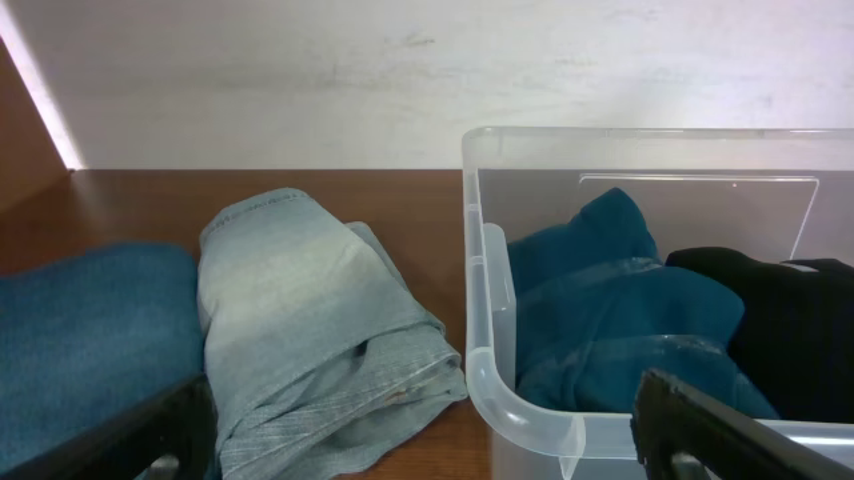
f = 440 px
Question: Which half of the picture (left or right) would you mask so that the part of the black garment at 790,351 disappears?
1) right 2) left
Answer: 1) right

Question: Where would you grab the container at 745,191, its right or left side, to pull it in toward the middle of the image?
1) right 2) left
Answer: 2) left

Question: Which half, top or bottom, does the black garment at 790,351 occupy after the frame is given a three-quarter turn anticlockwise?
1) top 2) bottom
Answer: 2) bottom

